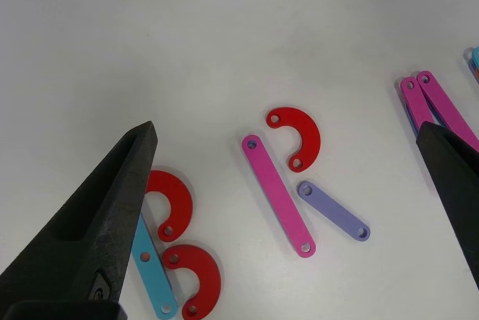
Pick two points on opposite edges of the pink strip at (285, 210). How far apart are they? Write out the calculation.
Real span ≈ 13.1 cm
Edge pixels: (247, 136), (309, 256)
Span in pixels = √((309 − 247)² + (256 − 136)²) = 135 px
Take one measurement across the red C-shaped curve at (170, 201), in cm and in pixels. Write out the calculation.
Real span ≈ 6.4 cm
Edge pixels: (162, 171), (180, 235)
Span in pixels = √((180 − 162)² + (235 − 171)²) = 66 px
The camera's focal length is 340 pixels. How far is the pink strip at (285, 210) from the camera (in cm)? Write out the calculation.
Depth = focal length × real span ÷ span in pixels = 340 × 13.1 ÷ 135 = 33.0 cm
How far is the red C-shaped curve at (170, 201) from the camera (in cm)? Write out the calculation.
Depth = focal length × real span ÷ span in pixels = 340 × 6.4 ÷ 66 = 33.0 cm
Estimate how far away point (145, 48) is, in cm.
34.7
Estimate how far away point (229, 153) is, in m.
0.342
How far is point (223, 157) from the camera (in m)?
0.341
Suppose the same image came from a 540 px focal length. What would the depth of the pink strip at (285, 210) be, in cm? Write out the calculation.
Depth = focal length × real span ÷ span in pixels = 540 × 13.1 ÷ 135 = 52.4 cm
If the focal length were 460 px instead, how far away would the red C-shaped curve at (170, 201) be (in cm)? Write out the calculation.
Depth = focal length × real span ÷ span in pixels = 460 × 6.4 ÷ 66 = 44.6 cm
